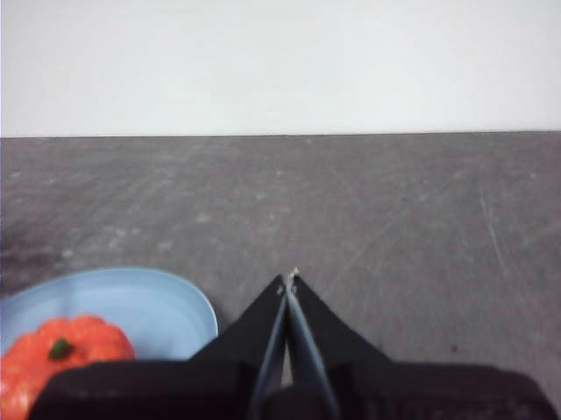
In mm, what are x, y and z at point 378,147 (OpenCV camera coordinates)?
(155, -106, 678)

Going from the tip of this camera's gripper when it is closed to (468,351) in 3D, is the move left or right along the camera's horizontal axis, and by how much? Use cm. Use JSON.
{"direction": "right", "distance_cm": 13.0}

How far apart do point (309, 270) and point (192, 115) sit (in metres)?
0.51

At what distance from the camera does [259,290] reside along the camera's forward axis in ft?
1.17

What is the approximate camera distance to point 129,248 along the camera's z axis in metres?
0.42

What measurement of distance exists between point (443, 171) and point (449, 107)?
0.711 feet

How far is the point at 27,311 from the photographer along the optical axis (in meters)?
0.32

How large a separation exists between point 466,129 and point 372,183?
1.028 ft

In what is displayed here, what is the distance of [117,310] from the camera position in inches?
13.12

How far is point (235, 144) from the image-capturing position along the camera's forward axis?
72.0cm

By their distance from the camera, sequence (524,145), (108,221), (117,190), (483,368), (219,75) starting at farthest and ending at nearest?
(219,75) → (524,145) → (117,190) → (108,221) → (483,368)

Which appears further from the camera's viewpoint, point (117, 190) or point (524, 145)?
point (524, 145)

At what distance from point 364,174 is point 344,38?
27.1 cm

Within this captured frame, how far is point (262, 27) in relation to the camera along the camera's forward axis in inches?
27.18

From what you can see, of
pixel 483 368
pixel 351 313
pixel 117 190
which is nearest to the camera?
pixel 483 368

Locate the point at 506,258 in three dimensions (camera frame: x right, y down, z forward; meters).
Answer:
(0.209, 0.048, 0.380)

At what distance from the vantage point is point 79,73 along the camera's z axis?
2.469 ft

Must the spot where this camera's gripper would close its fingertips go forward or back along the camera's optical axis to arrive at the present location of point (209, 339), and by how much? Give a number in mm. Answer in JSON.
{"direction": "forward", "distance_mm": 152}

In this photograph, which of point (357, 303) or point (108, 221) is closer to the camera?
point (357, 303)

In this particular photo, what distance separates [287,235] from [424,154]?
0.32 meters

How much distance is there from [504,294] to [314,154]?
0.39 m

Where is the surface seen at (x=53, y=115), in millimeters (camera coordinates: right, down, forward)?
(-468, -188, 795)

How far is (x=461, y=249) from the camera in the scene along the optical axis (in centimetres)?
39.5

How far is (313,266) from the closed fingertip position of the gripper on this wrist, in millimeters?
252

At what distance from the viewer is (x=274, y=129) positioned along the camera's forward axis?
0.77m

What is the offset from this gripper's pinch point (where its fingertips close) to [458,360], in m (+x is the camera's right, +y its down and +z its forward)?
(0.120, 0.081, 0.146)
